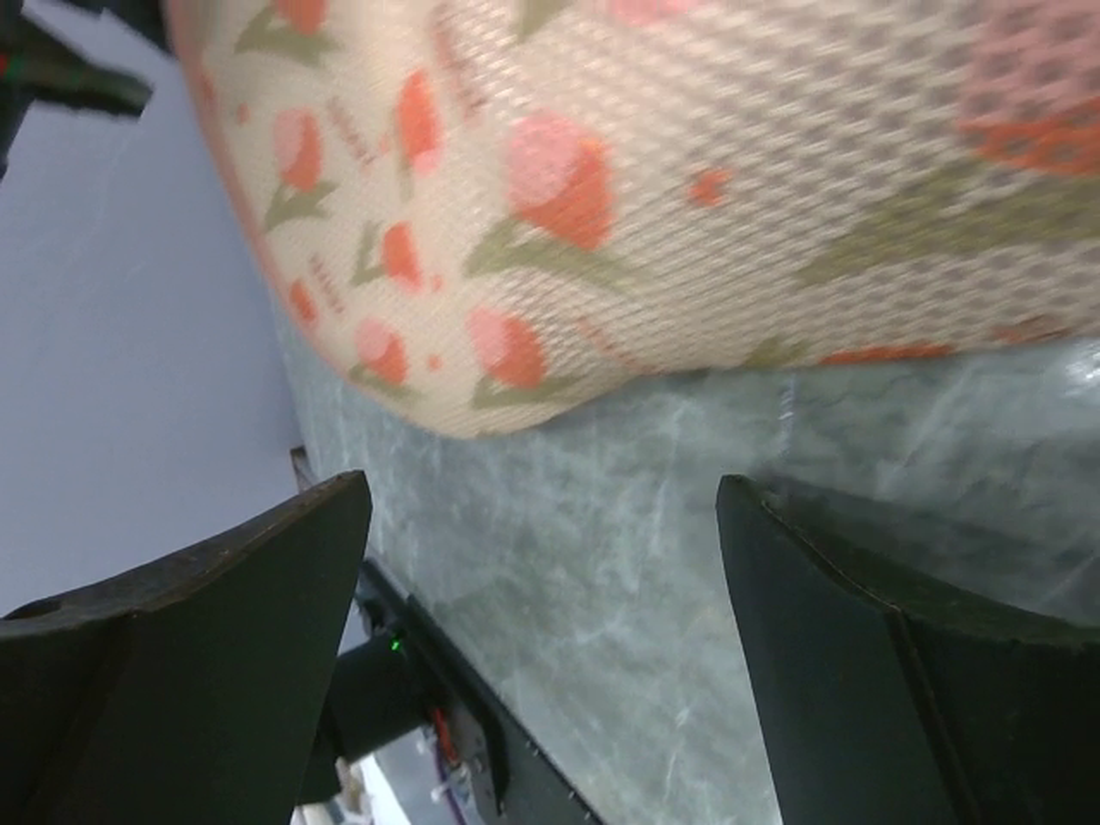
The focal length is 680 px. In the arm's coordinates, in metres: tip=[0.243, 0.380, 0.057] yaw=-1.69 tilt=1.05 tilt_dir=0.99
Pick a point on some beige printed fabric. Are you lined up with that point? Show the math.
Beige printed fabric: at (513, 207)
Spot straight below the gripper: (677, 443)
Offset right in the picture ~ 0.004 m
Offset up in the picture ~ 0.063 m
Picture right, in the arm's axes = (cos(yaw), sin(yaw)) = (cos(-1.69), sin(-1.69)) = (-0.119, -0.993)
Picture up, in the arm's axes = (-sin(yaw), cos(yaw)) = (0.993, -0.119)
Move = offset right * picture right + offset up * picture up = 0.004 * (-0.119, -0.993) + 0.063 * (0.993, -0.119) = (0.062, -0.011) m
Goal = tip + move = (0.243, 0.380) + (0.062, -0.011) = (0.305, 0.369) m
Length of the move = sqrt(0.062**2 + (-0.011)**2) = 0.063 m
Lined up (within 0.02 m)? 0.063 >= 0.02, so no
